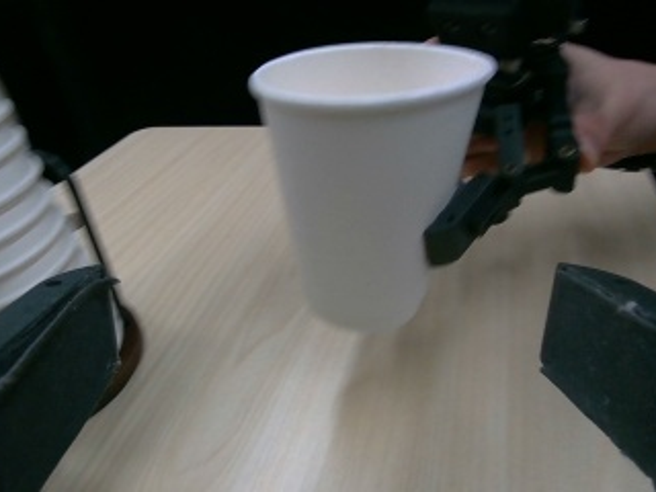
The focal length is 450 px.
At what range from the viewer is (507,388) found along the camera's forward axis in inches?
9.45

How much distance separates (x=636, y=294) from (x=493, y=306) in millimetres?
219

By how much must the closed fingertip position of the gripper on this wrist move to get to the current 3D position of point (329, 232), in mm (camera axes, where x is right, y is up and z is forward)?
(-1, 13, 65)

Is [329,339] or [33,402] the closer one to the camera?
[33,402]

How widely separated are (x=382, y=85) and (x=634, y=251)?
229mm

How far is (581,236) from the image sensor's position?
336 mm

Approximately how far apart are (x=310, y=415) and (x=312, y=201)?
12.3 centimetres

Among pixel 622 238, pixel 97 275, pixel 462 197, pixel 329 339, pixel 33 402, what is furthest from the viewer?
pixel 622 238

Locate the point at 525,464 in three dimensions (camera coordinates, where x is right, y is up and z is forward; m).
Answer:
(0.089, -0.099, 0.208)

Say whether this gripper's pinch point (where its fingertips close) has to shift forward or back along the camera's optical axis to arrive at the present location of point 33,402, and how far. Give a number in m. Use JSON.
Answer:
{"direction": "back", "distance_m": 0.052}

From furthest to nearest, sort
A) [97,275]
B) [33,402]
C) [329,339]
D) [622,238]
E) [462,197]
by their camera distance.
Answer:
1. [622,238]
2. [329,339]
3. [462,197]
4. [97,275]
5. [33,402]

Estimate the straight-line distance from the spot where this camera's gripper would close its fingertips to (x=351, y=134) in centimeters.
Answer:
5.9

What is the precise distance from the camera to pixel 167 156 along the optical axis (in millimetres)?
525

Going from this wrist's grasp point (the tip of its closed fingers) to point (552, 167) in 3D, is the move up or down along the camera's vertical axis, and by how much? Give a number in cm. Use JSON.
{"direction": "up", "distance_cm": 4.0}

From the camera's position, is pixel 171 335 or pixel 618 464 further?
pixel 171 335

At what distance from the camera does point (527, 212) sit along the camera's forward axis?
1.207ft

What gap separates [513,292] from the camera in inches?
11.67

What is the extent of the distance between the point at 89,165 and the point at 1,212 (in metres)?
0.39

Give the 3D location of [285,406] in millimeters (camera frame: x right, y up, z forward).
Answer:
(-23, -87, 240)

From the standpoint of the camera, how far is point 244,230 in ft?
1.25

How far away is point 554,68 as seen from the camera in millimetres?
204

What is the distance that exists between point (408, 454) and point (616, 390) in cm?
15.9

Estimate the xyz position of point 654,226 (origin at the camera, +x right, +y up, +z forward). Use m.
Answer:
(0.235, 0.014, 0.338)

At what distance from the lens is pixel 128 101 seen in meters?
1.21

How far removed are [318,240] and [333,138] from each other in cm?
4.7

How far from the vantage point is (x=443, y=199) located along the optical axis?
0.590 ft

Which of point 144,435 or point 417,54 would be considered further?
point 144,435
